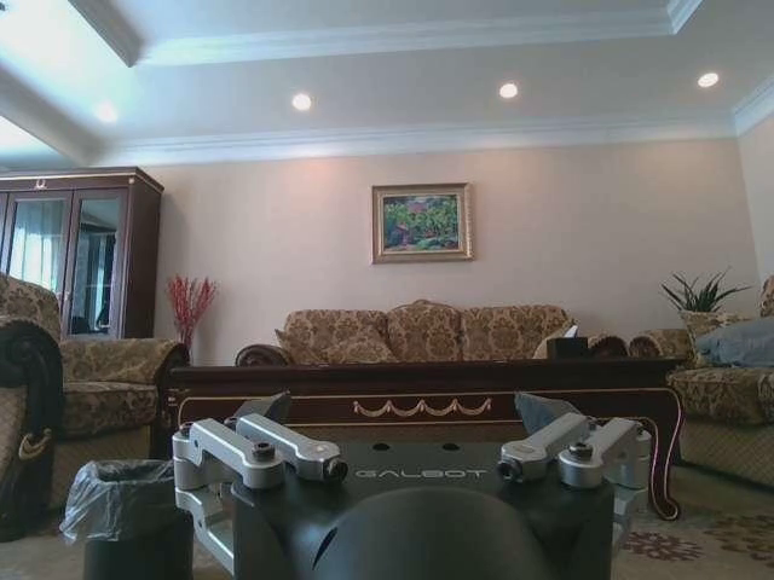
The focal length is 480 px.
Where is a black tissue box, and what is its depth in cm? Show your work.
Position in the image: (560, 347)
Edge pixels: (547, 348), (588, 348)
Apparent size = 588 - 547 = 41 px
Actual size ≈ 14.6 cm
Depth = focal length * actual size / apparent size = 480 * 14.6 / 41 = 170.9 cm
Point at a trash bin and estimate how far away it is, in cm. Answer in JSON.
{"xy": [122, 510], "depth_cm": 94.1}
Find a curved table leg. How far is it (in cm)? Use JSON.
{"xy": [654, 407], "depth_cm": 152.2}
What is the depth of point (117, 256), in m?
3.521
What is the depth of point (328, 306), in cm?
377.9
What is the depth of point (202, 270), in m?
3.893
